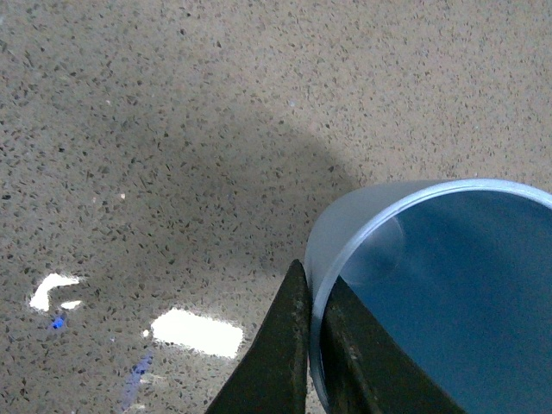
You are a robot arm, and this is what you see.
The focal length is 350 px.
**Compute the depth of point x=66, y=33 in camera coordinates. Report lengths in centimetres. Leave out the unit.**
15.1

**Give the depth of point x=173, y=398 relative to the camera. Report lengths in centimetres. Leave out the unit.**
16.7

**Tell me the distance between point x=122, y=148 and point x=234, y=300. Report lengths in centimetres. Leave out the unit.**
9.2

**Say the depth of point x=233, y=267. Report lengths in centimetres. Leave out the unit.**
17.9

